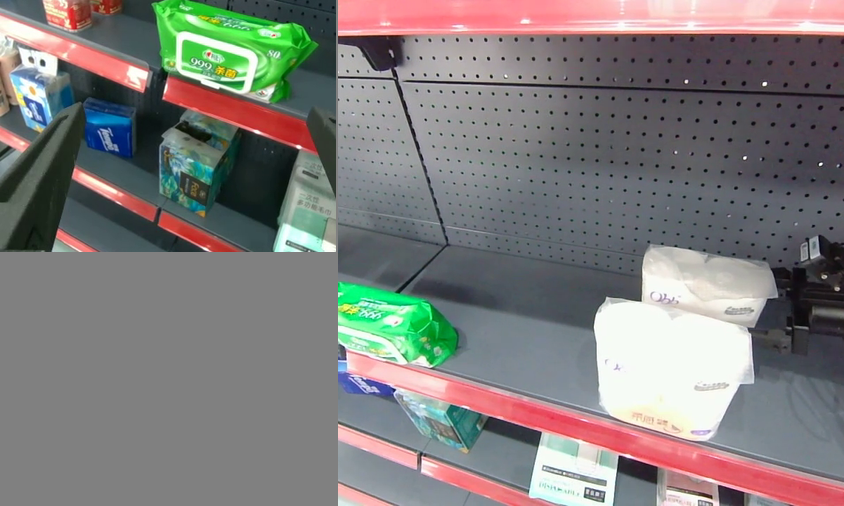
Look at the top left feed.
From the viewpoint of this photo, the green wipes pack located at x=233, y=46 is 365mm away.
The camera sees the surface at x=238, y=213 at a depth of 728mm.
Of the surface at x=88, y=160 and the surface at x=165, y=30, the more remote from the camera is the surface at x=88, y=160.
Depth comparison of the surface at x=90, y=166 and the surface at x=304, y=144: the farther is the surface at x=90, y=166.
From where the picture was taken, the surface at x=185, y=27 is about 385mm away.
The surface at x=90, y=166 and the green wipes pack located at x=233, y=46 sit about 614mm from each other.
Measured from the camera, the surface at x=163, y=22 is 397mm away.
